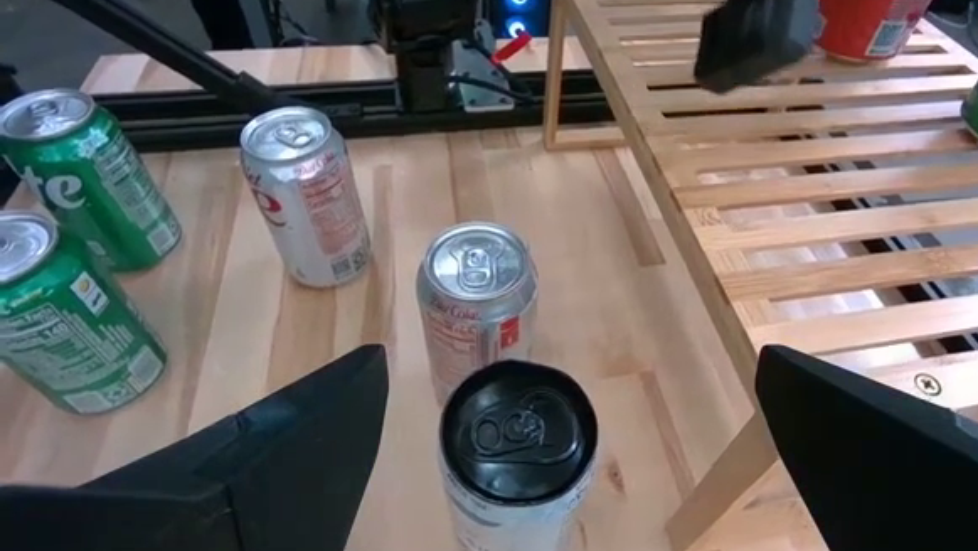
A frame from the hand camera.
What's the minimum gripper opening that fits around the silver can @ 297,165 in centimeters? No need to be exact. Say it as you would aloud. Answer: six centimetres
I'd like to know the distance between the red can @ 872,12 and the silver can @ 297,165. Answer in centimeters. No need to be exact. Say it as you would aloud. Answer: thirty-six centimetres
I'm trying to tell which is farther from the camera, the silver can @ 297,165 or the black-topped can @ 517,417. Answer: the silver can
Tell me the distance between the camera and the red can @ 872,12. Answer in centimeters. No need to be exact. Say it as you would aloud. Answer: thirty-two centimetres
